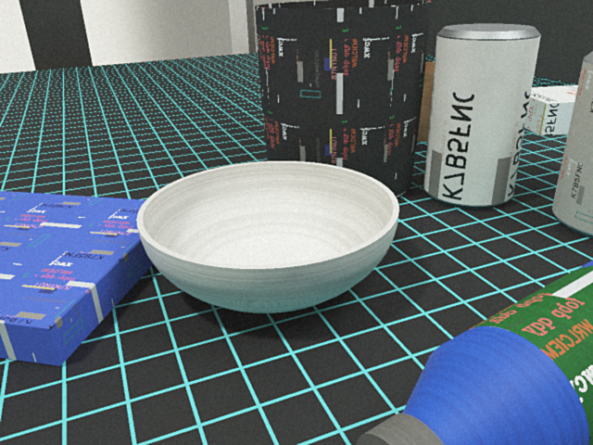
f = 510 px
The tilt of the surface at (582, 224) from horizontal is 90 degrees.
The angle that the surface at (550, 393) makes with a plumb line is 54 degrees.
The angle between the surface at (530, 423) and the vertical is 40 degrees.
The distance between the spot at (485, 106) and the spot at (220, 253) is 7.8 inches.
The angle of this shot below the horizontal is 26 degrees.
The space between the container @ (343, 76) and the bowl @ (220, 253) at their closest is 1.0 inches.
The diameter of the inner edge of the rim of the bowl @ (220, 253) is 5.3 inches.
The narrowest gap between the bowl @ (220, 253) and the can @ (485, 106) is 3.2 inches.
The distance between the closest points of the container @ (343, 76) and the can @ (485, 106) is 0.3 inches.
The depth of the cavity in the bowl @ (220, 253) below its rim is 1.6 inches.
